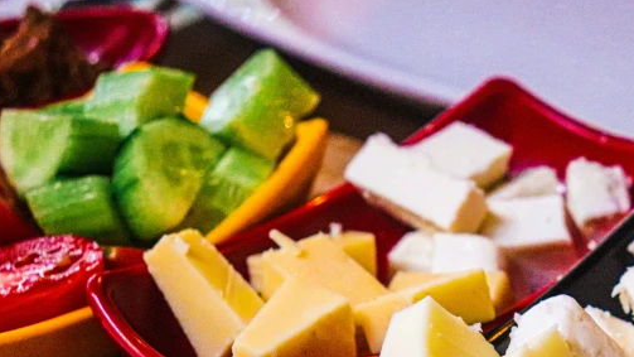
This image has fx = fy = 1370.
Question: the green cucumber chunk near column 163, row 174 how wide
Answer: Maybe 3.1 cm.

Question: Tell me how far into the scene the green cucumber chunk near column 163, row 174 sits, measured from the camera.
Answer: 34.5 cm.

